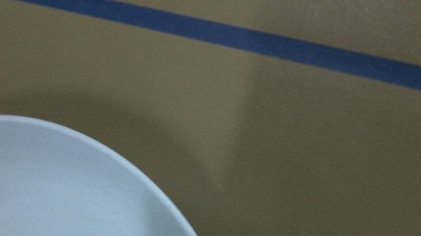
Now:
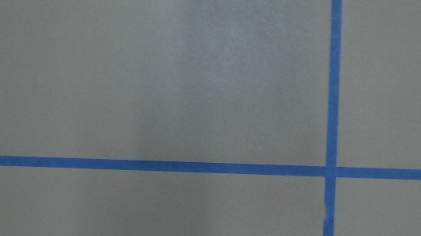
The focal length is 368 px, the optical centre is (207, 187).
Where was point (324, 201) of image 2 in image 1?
out of view
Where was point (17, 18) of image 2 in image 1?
out of view
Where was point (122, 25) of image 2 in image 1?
out of view
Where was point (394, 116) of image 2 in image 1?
out of view
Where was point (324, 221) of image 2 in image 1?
out of view
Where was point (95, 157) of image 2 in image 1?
[167, 9]
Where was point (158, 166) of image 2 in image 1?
[290, 50]
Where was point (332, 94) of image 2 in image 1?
out of view
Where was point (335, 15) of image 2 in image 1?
out of view
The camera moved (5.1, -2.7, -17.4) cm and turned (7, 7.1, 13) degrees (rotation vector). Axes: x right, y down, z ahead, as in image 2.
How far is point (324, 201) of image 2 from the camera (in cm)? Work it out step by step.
In image 1: out of view, so can't triangulate
Depth ≈ 34.7 cm
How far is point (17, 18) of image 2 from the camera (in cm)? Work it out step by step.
In image 1: out of view, so can't triangulate
Depth ≈ 36.4 cm
